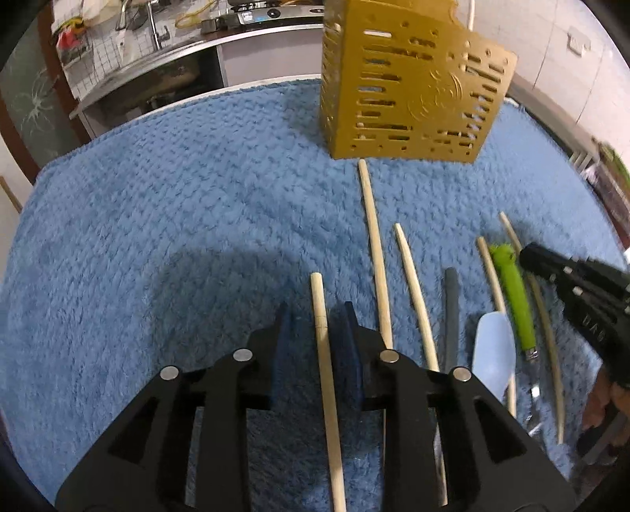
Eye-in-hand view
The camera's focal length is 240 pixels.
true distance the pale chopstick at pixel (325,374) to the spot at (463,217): 15 cm
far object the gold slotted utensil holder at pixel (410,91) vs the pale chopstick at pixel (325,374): the gold slotted utensil holder
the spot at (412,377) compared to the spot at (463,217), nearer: the spot at (412,377)
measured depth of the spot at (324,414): 10 cm
